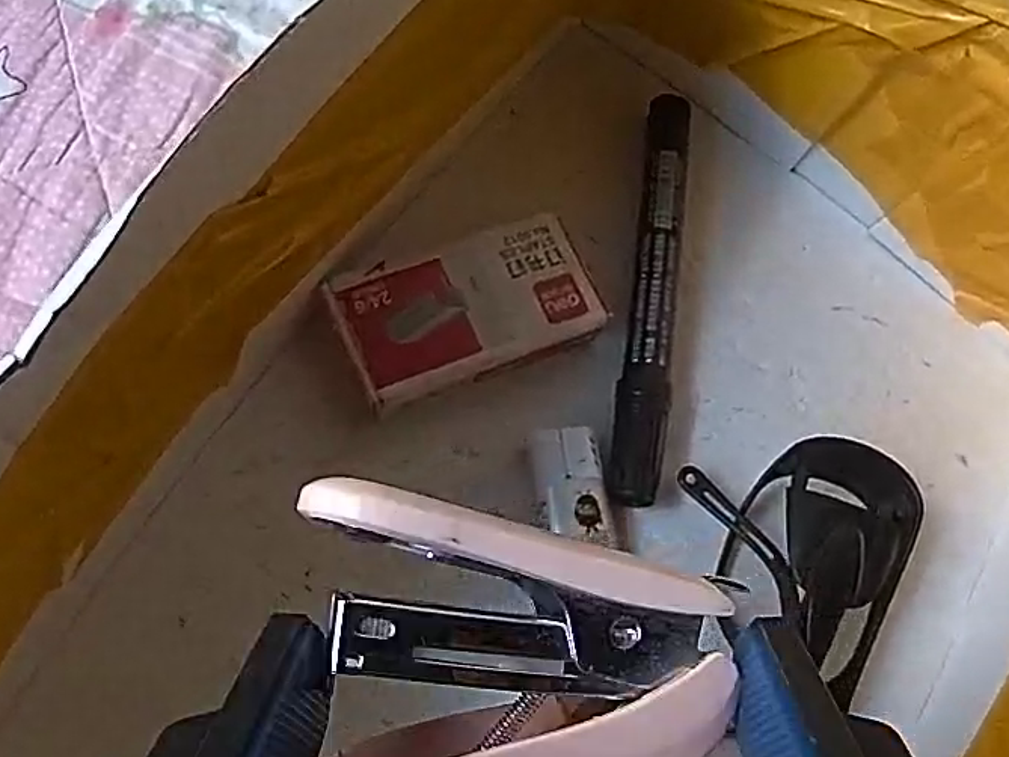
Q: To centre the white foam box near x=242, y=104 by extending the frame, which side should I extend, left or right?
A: Left.
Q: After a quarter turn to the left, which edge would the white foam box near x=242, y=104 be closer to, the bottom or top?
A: Bottom.
